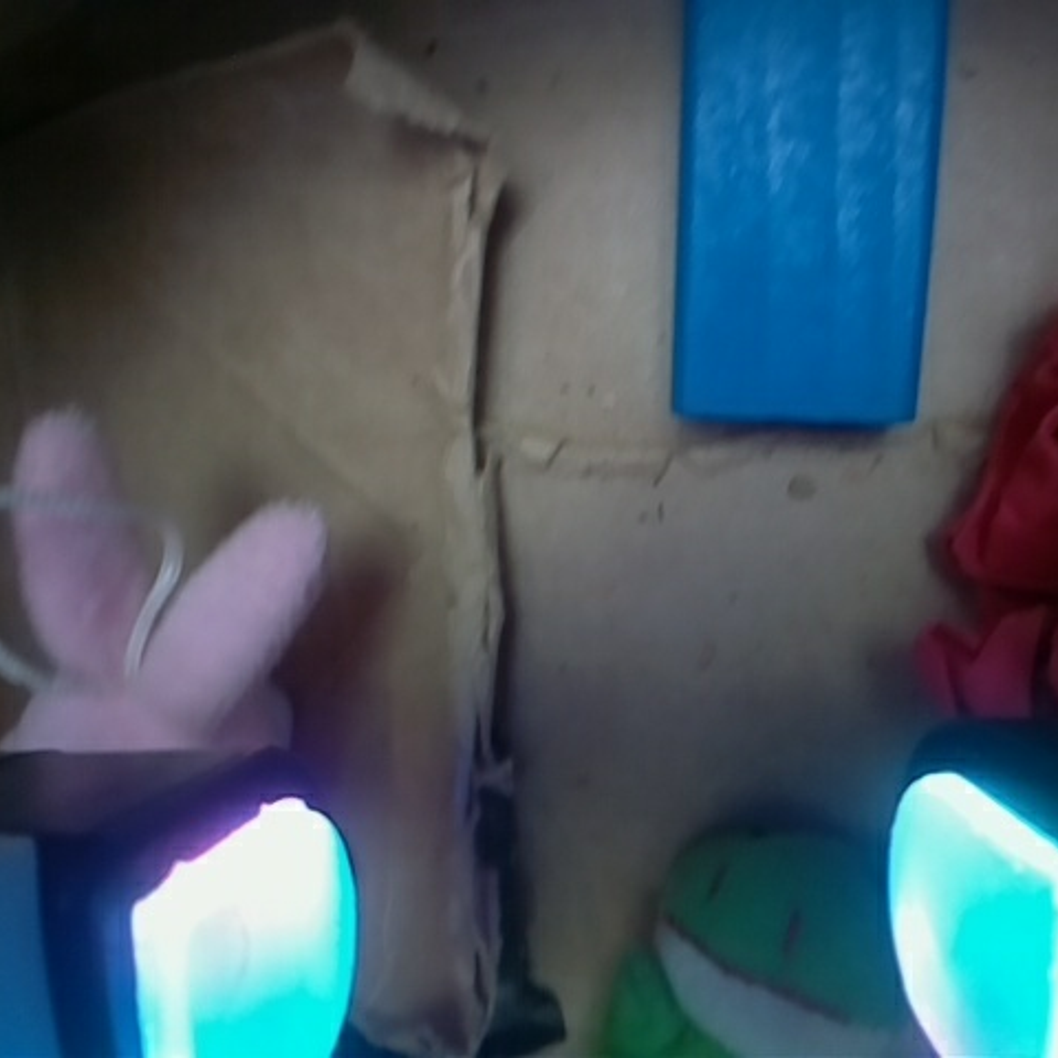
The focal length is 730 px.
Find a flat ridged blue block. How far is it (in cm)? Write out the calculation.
Position in the image: (812, 210)
Edge pixels: (680, 208), (933, 217)
Span in pixels = √((933 − 680)² + (217 − 208)²) = 253 px
True span ≈ 3.0 cm
Depth = focal length × true span / span in pixels = 730 × 3.0 / 253 = 8.7 cm
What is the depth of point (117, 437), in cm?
13.0
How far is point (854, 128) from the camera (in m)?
0.081
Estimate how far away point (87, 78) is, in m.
0.116
